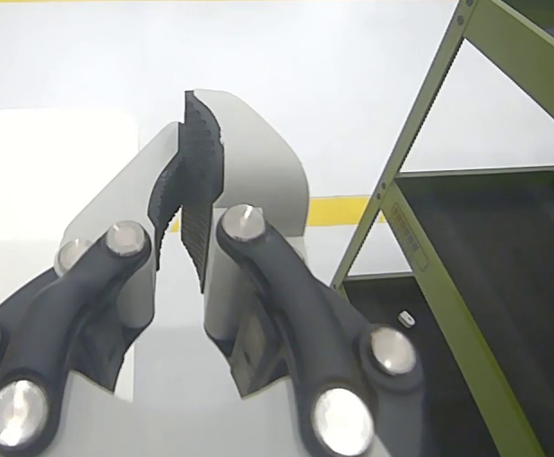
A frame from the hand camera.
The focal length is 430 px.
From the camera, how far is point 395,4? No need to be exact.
90 in
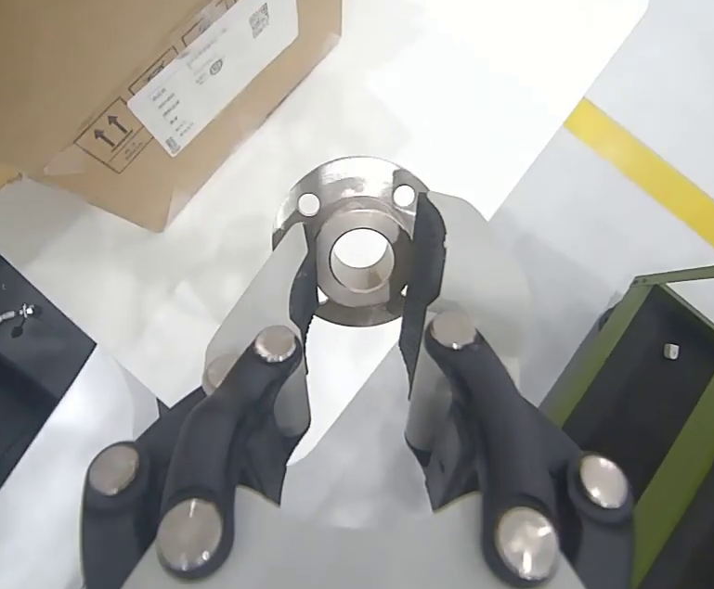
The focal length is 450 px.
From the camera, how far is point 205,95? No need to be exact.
11 in
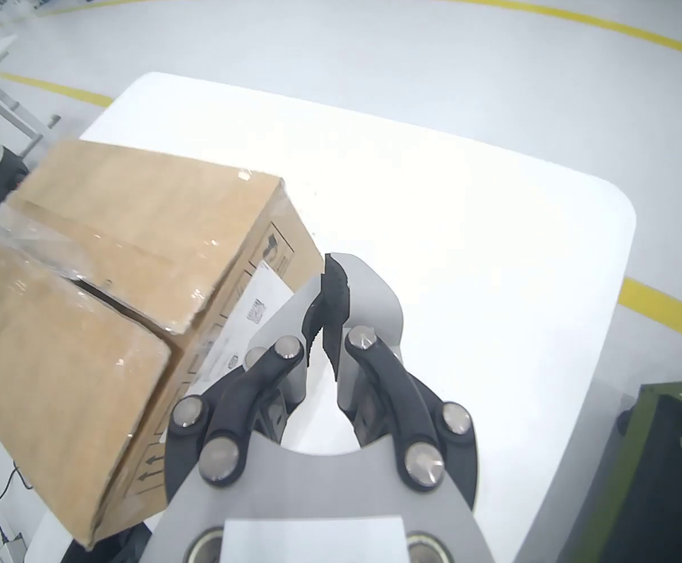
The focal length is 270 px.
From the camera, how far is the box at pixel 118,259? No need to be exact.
7 in
